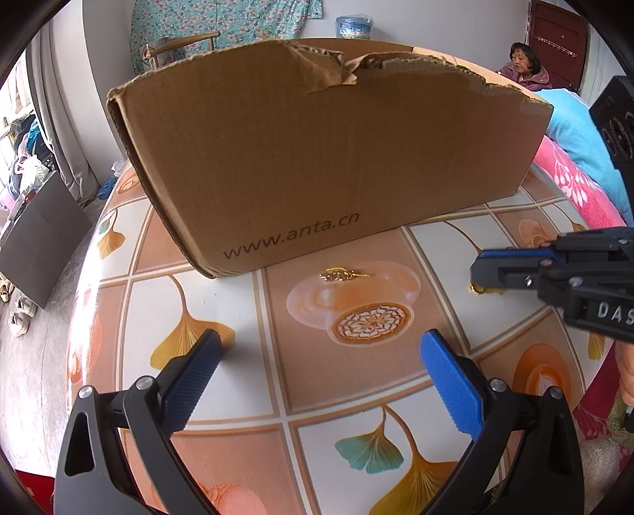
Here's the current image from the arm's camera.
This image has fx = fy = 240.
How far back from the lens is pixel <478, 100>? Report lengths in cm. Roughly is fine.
The depth is 9 cm.
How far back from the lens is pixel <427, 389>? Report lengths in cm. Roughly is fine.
The depth is 10 cm.
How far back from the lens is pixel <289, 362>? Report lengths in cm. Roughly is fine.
The depth is 11 cm.
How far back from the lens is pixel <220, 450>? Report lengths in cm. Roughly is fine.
The depth is 8 cm.
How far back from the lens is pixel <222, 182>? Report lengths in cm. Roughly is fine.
The depth is 9 cm.
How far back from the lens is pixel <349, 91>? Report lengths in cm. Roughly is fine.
The depth is 7 cm.
